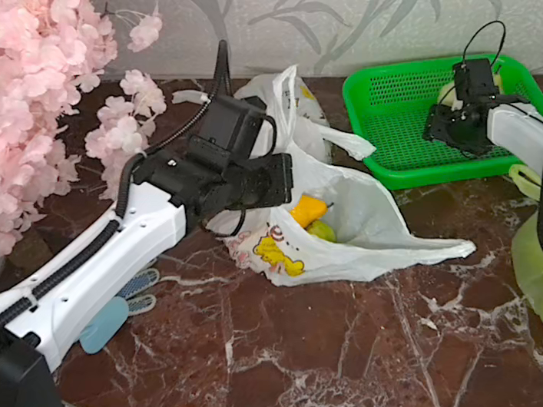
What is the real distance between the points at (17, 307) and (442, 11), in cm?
94.9
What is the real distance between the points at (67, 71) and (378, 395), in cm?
61.8
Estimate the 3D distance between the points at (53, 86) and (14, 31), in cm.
6.3
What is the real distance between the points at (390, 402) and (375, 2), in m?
0.726
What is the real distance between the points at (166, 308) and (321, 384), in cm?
27.2
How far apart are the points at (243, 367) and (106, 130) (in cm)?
42.8
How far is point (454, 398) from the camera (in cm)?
82.1
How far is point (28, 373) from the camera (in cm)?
40.3
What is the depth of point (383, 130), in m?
1.141
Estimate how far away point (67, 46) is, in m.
0.564
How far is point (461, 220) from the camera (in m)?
1.014
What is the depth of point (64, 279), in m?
0.466
